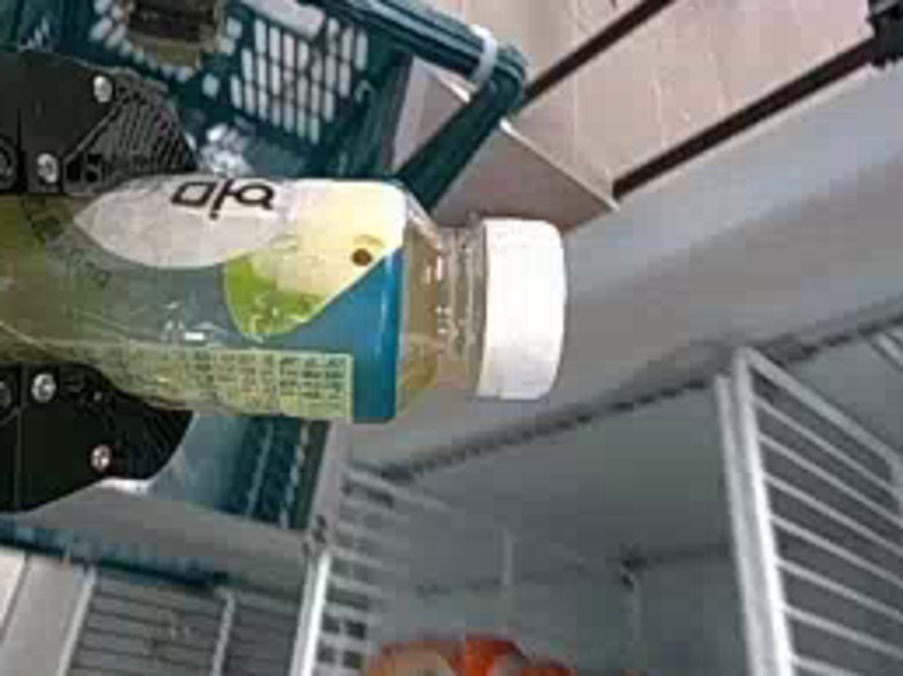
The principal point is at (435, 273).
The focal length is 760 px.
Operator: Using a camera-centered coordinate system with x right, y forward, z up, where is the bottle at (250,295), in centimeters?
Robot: (-3.7, 15.0, -0.4)
